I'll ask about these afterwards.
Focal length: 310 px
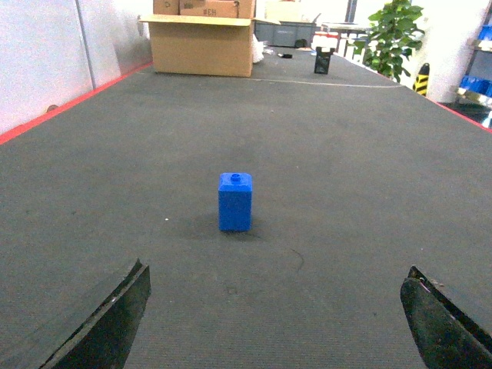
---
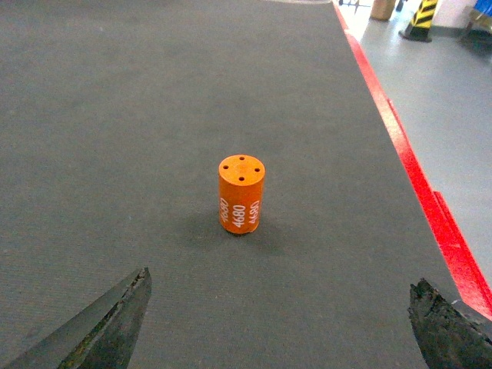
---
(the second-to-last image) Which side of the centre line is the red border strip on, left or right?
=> left
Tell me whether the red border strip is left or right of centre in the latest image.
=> right
